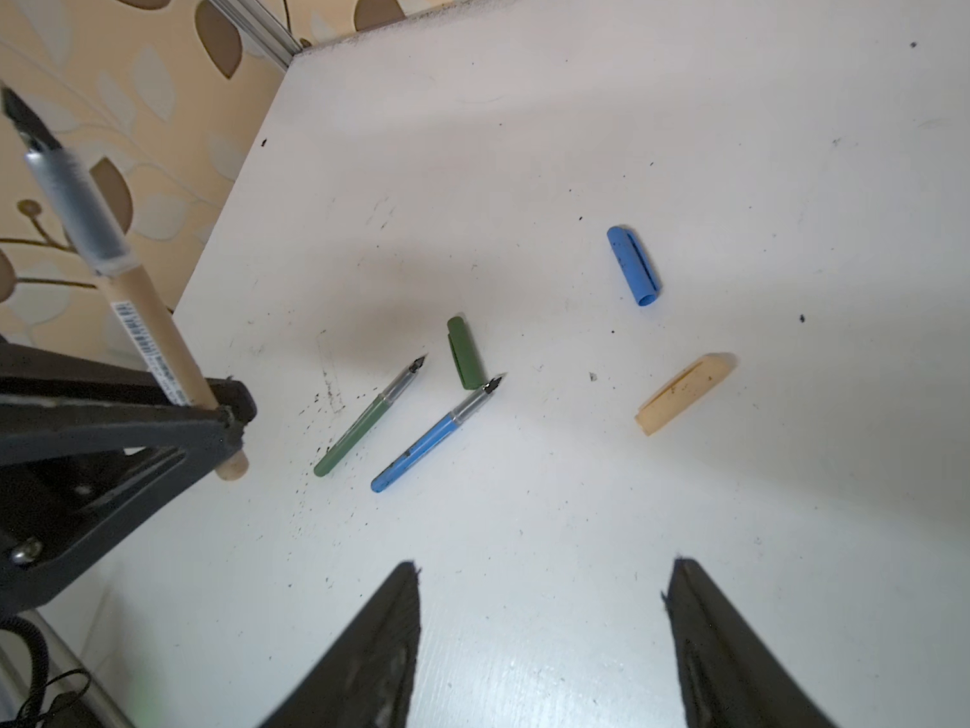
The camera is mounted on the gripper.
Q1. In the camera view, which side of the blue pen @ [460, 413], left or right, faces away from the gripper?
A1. Left.

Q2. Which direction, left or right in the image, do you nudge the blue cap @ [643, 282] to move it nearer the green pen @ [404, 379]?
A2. Left.

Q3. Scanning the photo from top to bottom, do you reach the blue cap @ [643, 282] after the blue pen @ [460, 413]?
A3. No.

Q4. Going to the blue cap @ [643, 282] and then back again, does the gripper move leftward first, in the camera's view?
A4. No.

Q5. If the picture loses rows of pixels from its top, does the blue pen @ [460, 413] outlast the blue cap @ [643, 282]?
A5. Yes.

